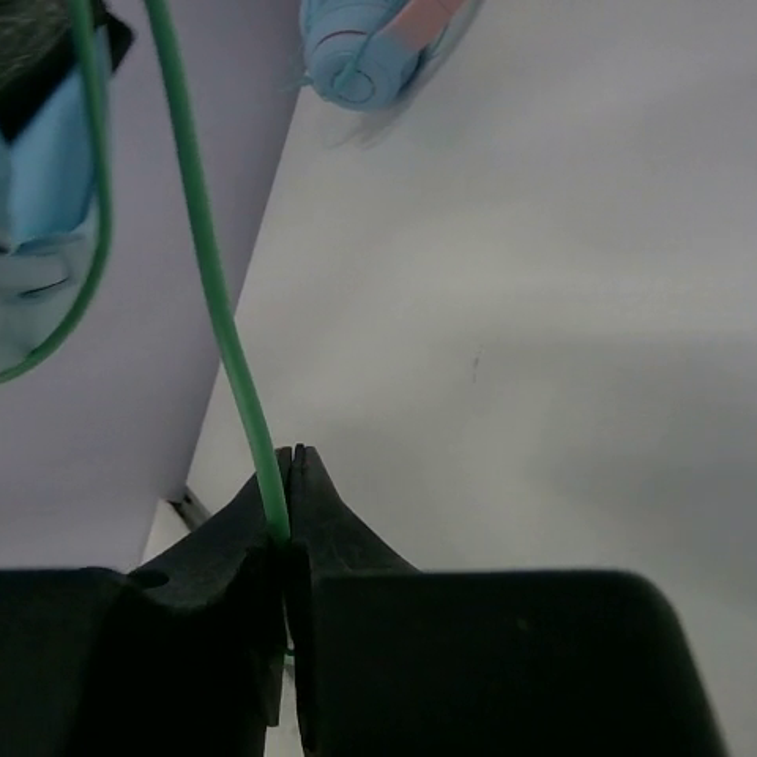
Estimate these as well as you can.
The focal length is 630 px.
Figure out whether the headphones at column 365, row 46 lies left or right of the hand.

Right.

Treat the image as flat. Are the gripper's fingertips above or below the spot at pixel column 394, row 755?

Above.

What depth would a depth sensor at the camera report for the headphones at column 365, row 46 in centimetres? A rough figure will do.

43 centimetres.

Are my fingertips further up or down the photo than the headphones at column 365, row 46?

Down.

